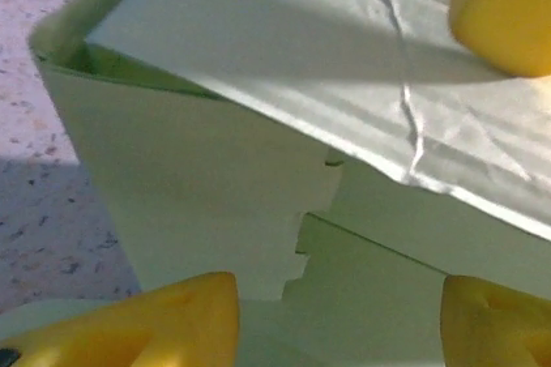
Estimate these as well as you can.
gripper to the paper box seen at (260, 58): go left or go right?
left

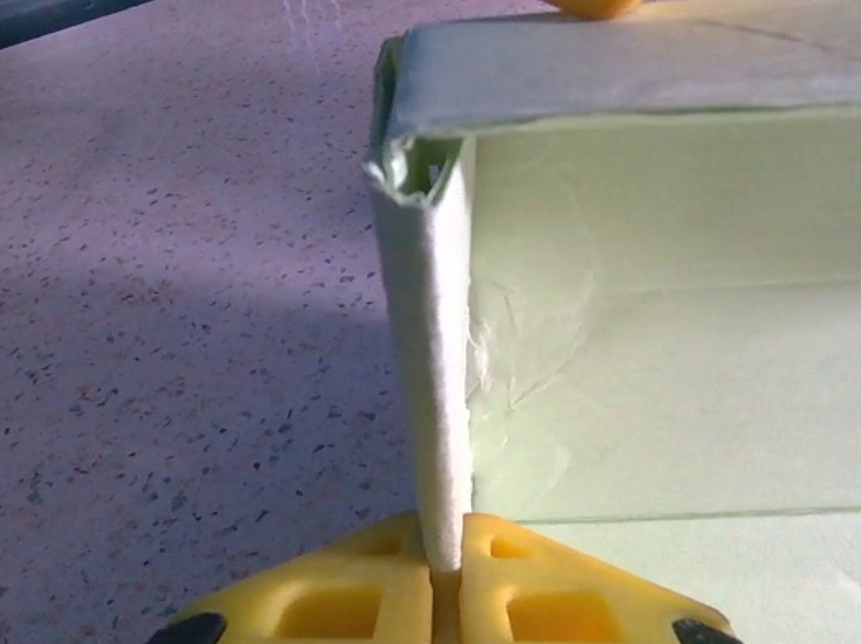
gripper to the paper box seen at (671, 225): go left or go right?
right

